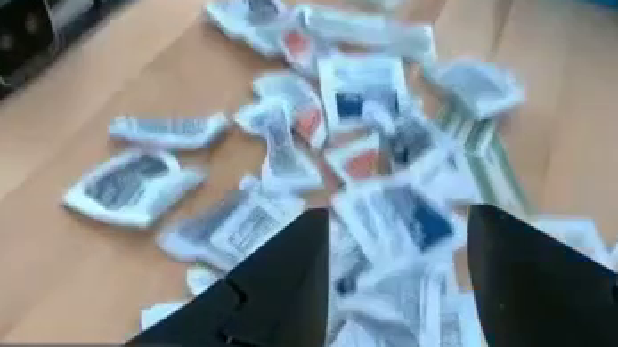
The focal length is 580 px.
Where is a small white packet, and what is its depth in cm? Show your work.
Location: (186, 134)
Edges: (111, 135), (225, 130)
Apparent size = sqrt((225 - 111)^2 + (135 - 130)^2) = 114 px
Real size: about 5.5 cm
Depth = focal length * real size / apparent size = 580 * 5.5 / 114 = 28.0 cm
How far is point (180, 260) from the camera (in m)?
0.250
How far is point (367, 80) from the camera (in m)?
0.341
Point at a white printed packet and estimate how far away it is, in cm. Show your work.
Location: (360, 79)
Edges: (323, 97), (405, 78)
Apparent size = sqrt((405 - 323)^2 + (97 - 78)^2) = 84 px
Real size: about 5.2 cm
Depth = focal length * real size / apparent size = 580 * 5.2 / 84 = 35.9 cm
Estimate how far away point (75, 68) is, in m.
0.322
